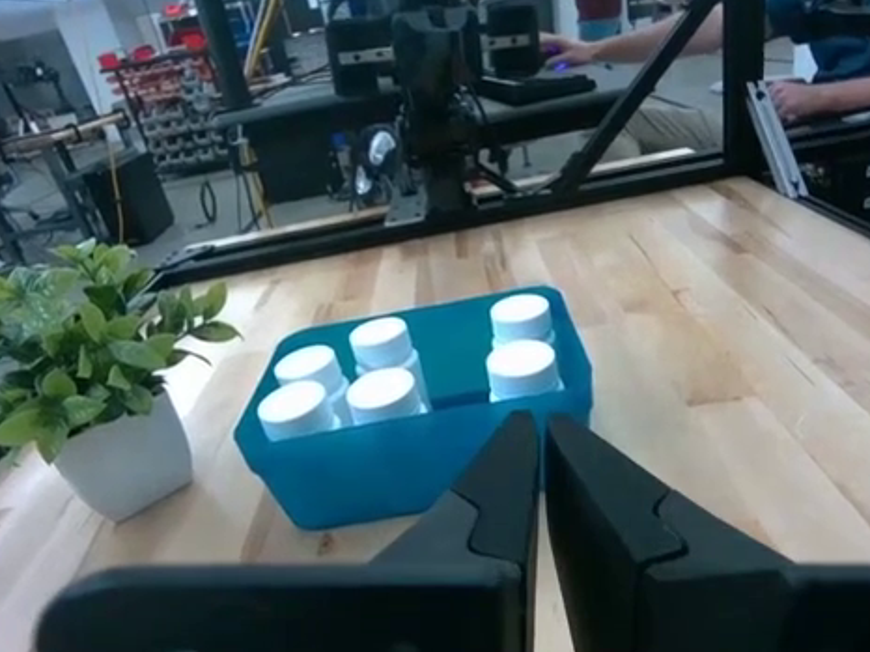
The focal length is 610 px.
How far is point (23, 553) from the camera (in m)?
0.363
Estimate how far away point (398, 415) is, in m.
0.310
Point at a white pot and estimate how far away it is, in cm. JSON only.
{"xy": [126, 464], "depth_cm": 35.6}
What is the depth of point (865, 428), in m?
0.328
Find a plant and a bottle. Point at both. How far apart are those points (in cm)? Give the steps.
Plant: pixel (71, 324), depth ≈ 30.8 cm
Bottle: pixel (523, 367), depth ≈ 30.7 cm
Gap across the image ≈ 23.3 cm
Depth gap = 30.8 − 30.7 = 0.1 cm
Total distance = √(gap across the image² + depth gap²) = √(23.3² + 0.1²) = 23.3 cm
